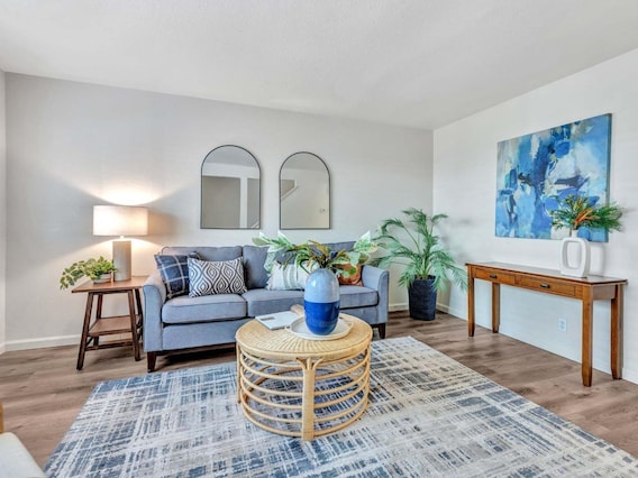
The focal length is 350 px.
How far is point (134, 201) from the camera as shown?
343 centimetres

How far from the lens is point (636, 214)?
2399mm

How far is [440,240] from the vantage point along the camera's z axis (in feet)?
14.7

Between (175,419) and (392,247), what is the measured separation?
9.89 ft

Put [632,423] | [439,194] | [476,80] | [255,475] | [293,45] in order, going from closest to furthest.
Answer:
[255,475] < [632,423] < [293,45] < [476,80] < [439,194]

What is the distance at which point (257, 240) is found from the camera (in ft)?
6.61

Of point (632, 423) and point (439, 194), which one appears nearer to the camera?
point (632, 423)

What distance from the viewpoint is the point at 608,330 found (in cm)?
258

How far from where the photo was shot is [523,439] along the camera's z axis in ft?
5.64

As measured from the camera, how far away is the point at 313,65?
276cm

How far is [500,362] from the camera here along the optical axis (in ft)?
9.01

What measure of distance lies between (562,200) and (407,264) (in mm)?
1947

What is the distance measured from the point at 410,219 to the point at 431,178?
25.7 inches

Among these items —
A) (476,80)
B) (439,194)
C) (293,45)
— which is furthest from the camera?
(439,194)

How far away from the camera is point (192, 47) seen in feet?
8.35

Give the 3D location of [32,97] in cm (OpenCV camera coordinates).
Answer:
(-250, -124, 314)

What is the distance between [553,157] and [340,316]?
236 centimetres

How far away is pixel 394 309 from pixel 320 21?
3.31 m

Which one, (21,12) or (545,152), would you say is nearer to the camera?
(21,12)

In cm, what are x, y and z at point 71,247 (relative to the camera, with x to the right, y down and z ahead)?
(-226, 8, 327)

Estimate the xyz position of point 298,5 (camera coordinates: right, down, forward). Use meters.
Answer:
(-0.12, -1.35, 2.01)

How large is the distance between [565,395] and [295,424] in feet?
5.75

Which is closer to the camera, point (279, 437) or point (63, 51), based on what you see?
point (279, 437)
